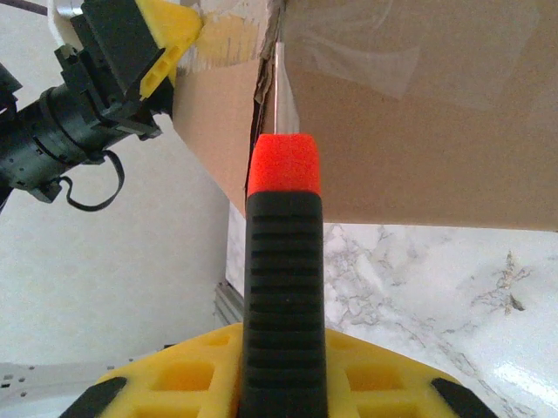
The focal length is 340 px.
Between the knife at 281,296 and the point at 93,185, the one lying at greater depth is the point at 93,185.
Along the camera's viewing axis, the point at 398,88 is 0.107 meters out.
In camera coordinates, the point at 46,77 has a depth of 0.629 meters.
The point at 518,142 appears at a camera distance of 0.131 meters.
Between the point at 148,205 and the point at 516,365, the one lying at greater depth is the point at 148,205.
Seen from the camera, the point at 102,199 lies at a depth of 0.684 meters.
